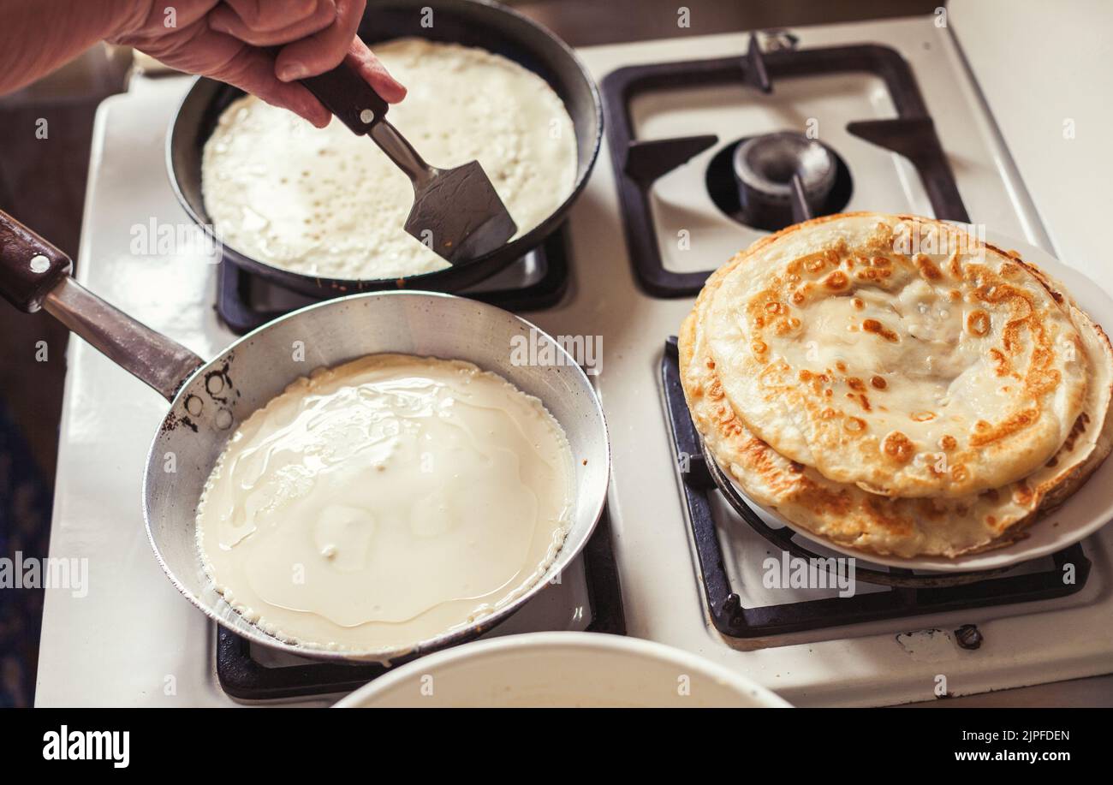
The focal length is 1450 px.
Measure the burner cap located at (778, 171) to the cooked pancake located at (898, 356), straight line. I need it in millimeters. 212 mm.
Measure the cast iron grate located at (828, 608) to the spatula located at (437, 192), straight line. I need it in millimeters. 312 mm.
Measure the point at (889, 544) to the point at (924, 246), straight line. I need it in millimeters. 171 mm.
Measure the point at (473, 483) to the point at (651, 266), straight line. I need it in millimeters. 190 mm.
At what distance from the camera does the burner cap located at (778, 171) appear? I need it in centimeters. 90.4 cm.
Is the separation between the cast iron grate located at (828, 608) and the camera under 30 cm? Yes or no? No.
